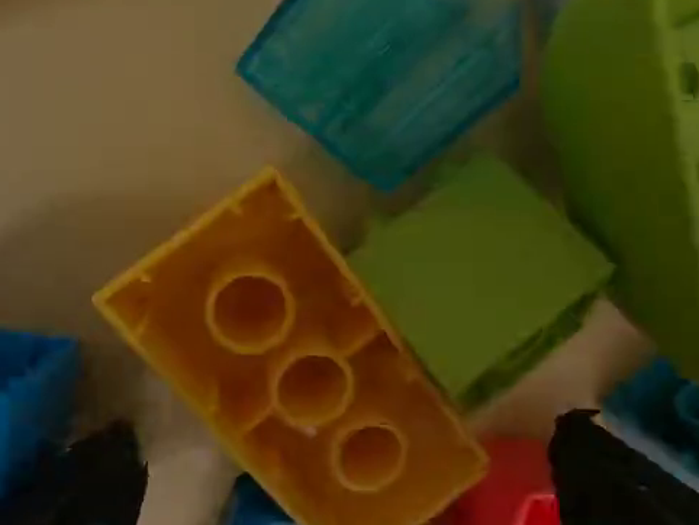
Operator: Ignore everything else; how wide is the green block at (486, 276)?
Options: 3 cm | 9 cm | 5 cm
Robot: 3 cm
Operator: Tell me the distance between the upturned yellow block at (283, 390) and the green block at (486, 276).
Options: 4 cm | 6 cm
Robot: 4 cm
